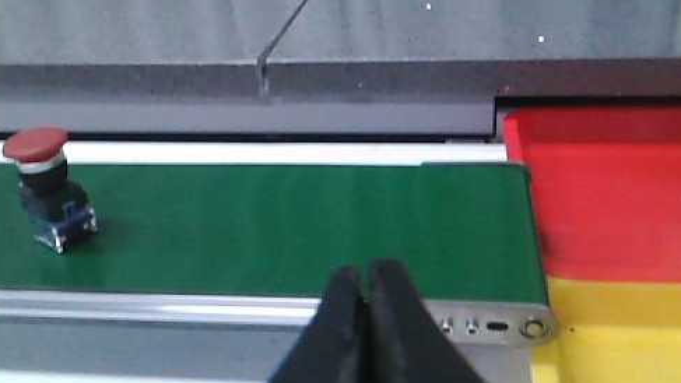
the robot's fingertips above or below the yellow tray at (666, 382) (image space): above
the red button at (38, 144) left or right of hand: left
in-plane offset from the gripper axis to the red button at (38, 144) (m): 0.207 left, 0.091 down
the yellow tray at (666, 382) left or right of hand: right
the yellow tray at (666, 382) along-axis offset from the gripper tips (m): 0.233
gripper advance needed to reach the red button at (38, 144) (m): 0.305
